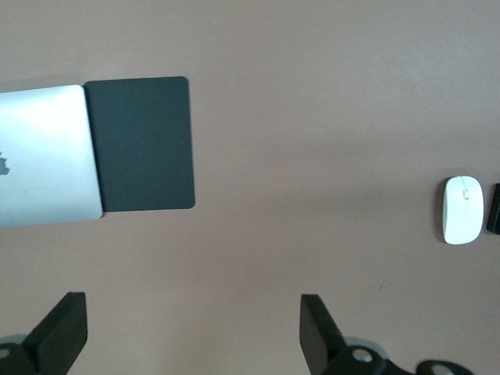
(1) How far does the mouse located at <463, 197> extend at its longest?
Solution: about 111 mm
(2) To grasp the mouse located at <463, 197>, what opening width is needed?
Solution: about 61 mm
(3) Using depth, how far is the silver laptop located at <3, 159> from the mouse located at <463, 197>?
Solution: about 722 mm
